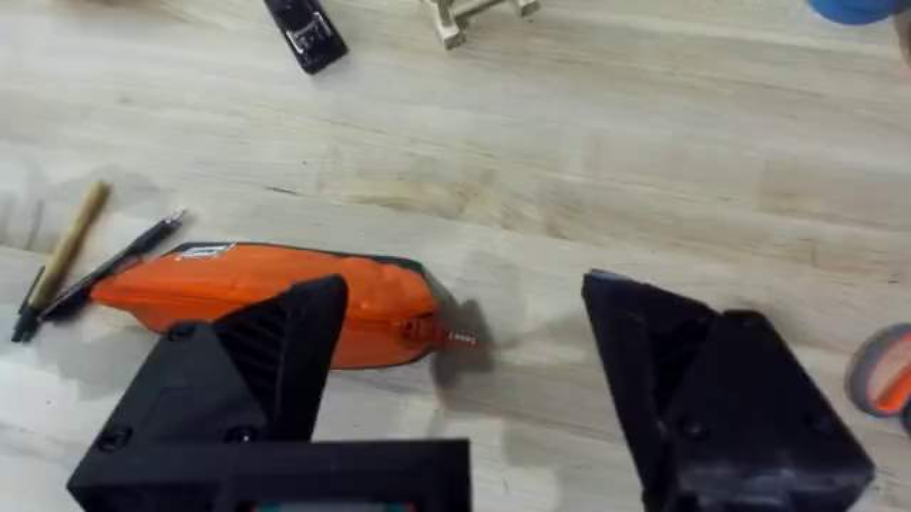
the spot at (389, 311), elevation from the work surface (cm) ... 7.1
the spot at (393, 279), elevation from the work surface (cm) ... 5.8
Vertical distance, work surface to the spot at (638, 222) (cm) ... 0.0
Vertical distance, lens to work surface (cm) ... 39.0
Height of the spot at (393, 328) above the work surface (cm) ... 6.5
